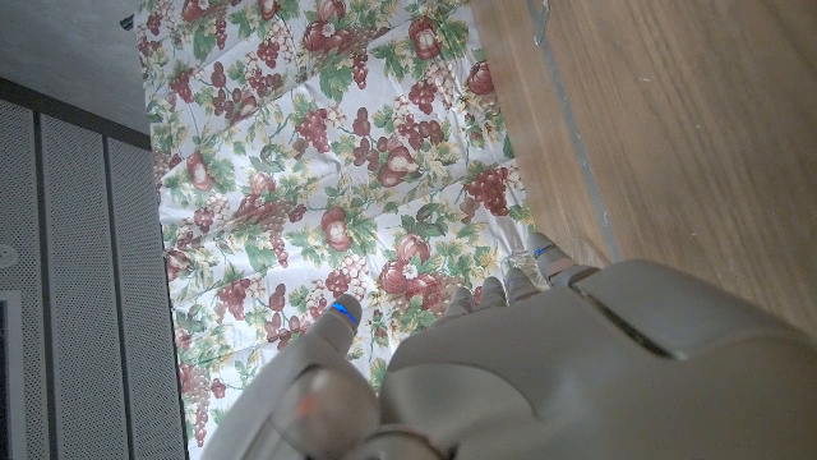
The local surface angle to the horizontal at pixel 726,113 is 0 deg.
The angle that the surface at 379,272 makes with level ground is 85 deg.
